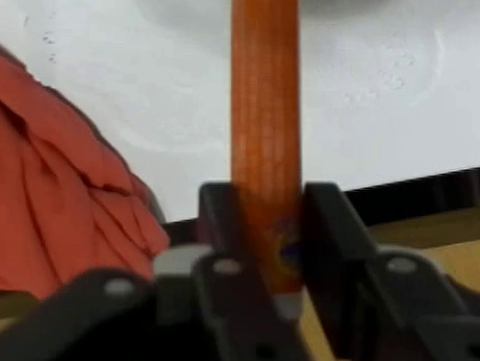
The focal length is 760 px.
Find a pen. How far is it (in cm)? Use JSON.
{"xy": [264, 35], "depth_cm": 18.1}
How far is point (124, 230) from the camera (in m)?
0.533
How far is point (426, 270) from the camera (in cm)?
12.7
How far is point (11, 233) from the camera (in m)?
0.494
